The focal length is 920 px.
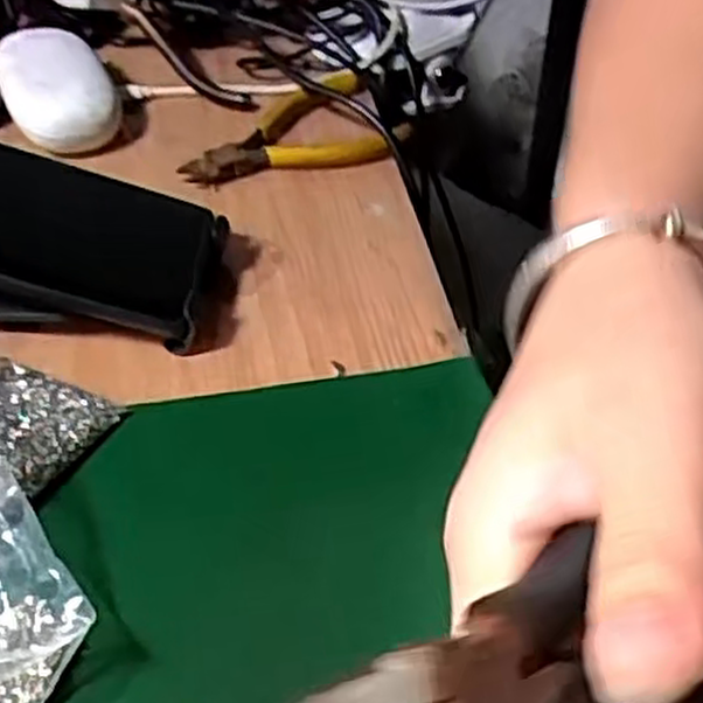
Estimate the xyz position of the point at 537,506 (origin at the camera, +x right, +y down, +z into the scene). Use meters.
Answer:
(0.035, 0.029, 0.170)

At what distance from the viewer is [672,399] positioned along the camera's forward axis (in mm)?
163

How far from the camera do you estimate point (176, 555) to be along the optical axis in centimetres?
31.0

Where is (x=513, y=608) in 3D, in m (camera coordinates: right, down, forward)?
(0.029, 0.046, 0.160)

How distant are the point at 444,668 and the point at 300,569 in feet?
0.53

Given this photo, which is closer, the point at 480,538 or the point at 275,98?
the point at 480,538

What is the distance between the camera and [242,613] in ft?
0.97

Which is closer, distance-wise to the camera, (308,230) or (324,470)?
(324,470)

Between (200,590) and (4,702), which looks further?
(200,590)

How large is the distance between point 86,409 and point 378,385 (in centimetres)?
11.3

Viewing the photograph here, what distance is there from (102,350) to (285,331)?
78mm

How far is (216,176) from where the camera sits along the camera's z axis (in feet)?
1.54

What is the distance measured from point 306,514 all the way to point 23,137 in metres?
0.29

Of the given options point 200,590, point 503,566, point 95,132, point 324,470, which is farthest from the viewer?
point 95,132

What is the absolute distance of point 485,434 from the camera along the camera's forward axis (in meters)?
0.19

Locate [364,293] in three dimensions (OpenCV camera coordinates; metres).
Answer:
(0.006, -0.026, 0.411)

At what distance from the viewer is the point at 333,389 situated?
367 millimetres

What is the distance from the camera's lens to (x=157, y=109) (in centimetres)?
52.4

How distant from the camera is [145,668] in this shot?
28.5 centimetres

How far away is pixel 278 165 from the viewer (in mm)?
475

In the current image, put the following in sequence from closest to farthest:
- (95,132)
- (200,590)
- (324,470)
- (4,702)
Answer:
(4,702) < (200,590) < (324,470) < (95,132)

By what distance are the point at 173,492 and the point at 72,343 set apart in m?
0.10

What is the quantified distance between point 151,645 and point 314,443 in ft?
0.31
